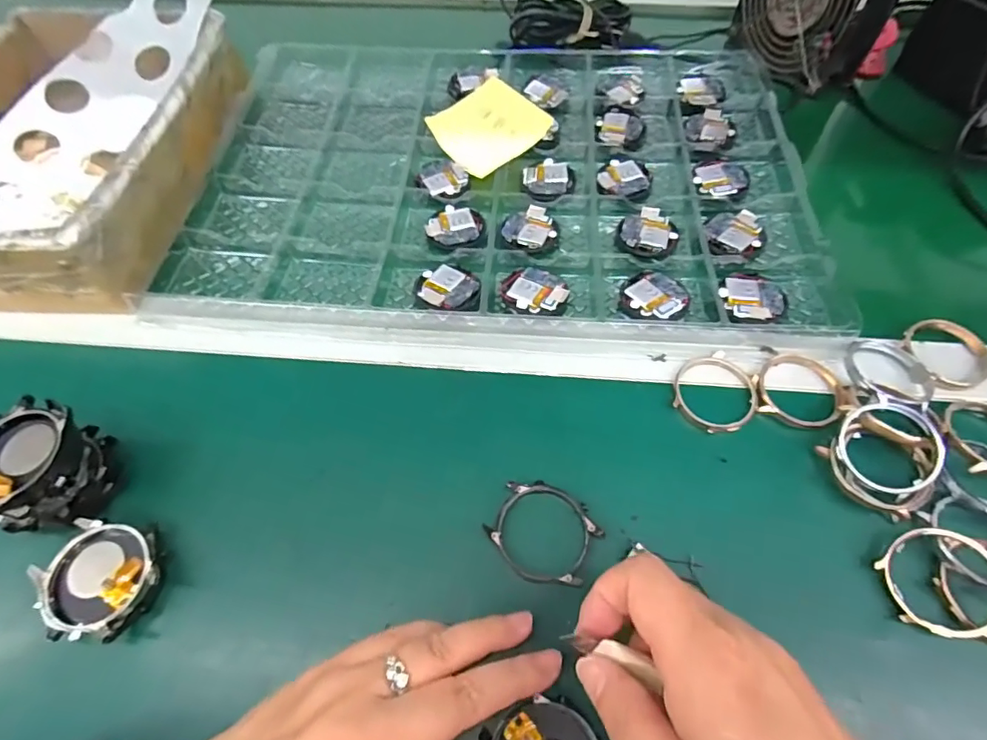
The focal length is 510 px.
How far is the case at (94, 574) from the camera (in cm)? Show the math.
Edges: (27, 574), (162, 574)
Real size ≈ 6.3 cm
Size in the image = 162 - 27 = 135 px
Distance = focal length · real size / size in the image = 510 · 6.3 / 135 = 23.8 cm
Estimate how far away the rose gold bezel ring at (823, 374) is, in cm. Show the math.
Edges: (757, 391), (851, 391)
Real size ≈ 5.3 cm
Size in the image = 851 - 757 = 94 px
Distance = focal length · real size / size in the image = 510 · 5.3 / 94 = 28.8 cm
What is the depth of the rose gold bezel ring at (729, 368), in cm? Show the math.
Edges: (673, 393), (757, 393)
Real size ≈ 4.8 cm
Size in the image = 757 - 673 = 84 px
Distance = focal length · real size / size in the image = 510 · 4.8 / 84 = 29.1 cm
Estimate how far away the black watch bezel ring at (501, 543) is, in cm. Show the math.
Edges: (482, 524), (582, 582)
Real size ≈ 5.8 cm
Size in the image = √((582 - 482)² + (582 - 524)²) = 116 px
Distance = focal length · real size / size in the image = 510 · 5.8 / 116 = 25.5 cm
